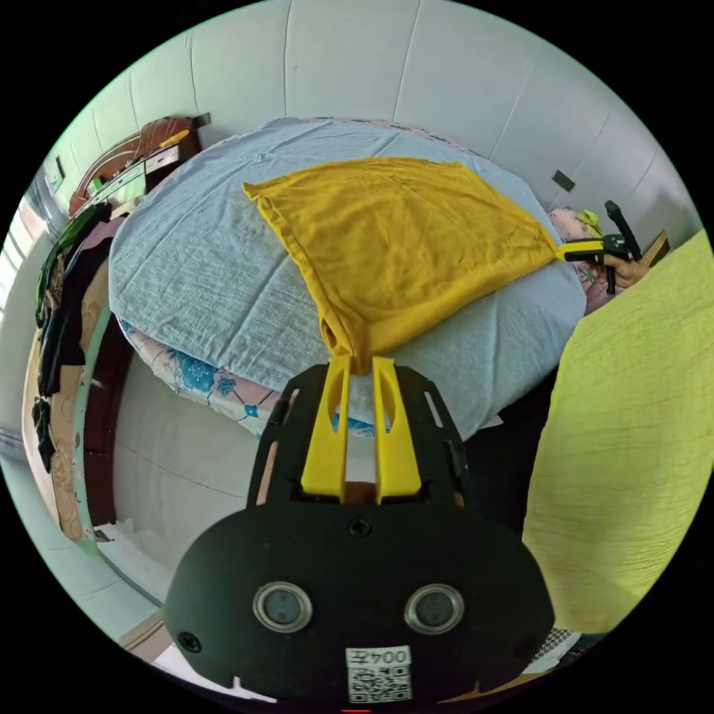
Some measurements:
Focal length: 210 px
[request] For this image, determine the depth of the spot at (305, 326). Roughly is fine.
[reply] 0.22 m
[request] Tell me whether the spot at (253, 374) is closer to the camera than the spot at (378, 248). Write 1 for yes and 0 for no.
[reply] 1
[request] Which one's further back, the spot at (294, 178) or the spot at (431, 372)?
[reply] The spot at (294, 178)
